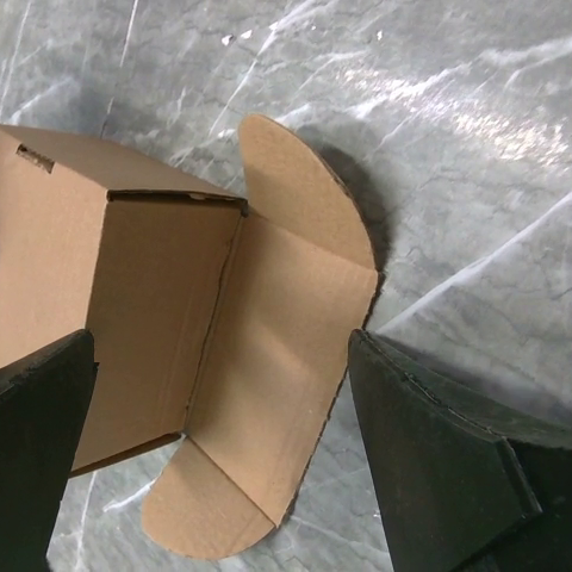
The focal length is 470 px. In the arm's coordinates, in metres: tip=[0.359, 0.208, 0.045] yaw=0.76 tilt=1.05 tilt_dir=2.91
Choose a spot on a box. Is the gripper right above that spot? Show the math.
Box: pixel (221, 303)
Spot straight below the gripper: (275, 331)
Gap right in the image ≈ -0.026 m
Gap up in the image ≈ 0.008 m
Image right, in the arm's axes = (cos(yaw), sin(yaw)) = (cos(0.76), sin(0.76)) = (0.725, 0.689)
Image up, in the arm's axes = (-sin(yaw), cos(yaw)) = (-0.689, 0.725)
Move = gap right · image right + gap up · image up = -0.026 · (0.725, 0.689) + 0.008 · (-0.689, 0.725) = (-0.024, -0.012) m
New position = tip + move = (0.359, 0.208) + (-0.024, -0.012) = (0.335, 0.196) m
Distance to move = √((-0.024)² + (-0.012)²) = 0.027 m
Lined up (within 0.02 m)? 0.027 ≥ 0.02, so no
